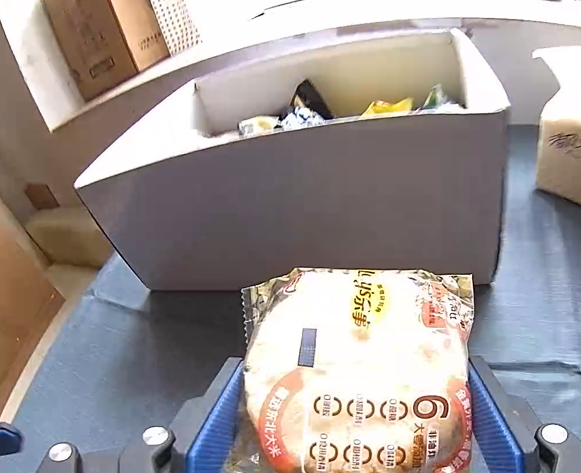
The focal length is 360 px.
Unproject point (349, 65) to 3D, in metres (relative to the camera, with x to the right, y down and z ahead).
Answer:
(0.052, -0.169, 0.320)

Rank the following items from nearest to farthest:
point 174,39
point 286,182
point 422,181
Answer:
1. point 422,181
2. point 286,182
3. point 174,39

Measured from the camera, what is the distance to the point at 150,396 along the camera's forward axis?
223 millimetres

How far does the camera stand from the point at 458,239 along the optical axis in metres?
0.180

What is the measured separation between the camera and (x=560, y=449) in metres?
0.051

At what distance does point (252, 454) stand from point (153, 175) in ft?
0.552

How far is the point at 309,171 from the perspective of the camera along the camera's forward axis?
177mm

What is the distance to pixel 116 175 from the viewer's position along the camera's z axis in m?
0.216

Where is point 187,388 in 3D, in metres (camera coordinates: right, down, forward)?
(-0.073, 0.099, 0.219)

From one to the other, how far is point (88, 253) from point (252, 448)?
37.24 inches

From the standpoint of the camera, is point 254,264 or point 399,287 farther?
point 254,264

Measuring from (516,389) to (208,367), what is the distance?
19.2 centimetres

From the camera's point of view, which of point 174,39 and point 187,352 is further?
point 174,39

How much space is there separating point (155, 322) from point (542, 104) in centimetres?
44.5

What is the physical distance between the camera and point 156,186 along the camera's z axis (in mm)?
213

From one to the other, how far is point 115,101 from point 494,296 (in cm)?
66.6

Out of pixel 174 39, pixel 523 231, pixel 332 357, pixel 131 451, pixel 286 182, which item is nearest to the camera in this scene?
pixel 131 451

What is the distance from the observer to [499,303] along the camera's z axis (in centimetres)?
18.7

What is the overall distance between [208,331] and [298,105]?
0.217 m

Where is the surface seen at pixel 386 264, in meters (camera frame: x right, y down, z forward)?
(0.058, 0.016, 0.209)

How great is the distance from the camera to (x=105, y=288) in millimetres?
341

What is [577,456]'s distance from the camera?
0.046 m
